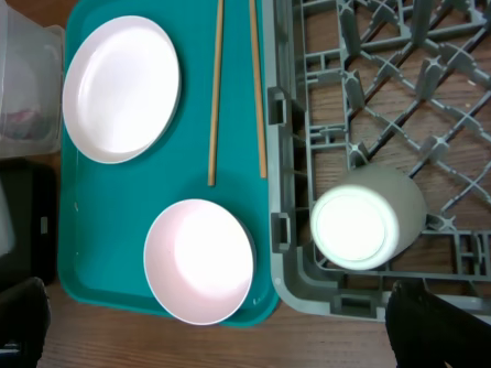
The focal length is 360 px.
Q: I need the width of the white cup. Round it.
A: 2 inches
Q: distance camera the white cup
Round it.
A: 9 inches
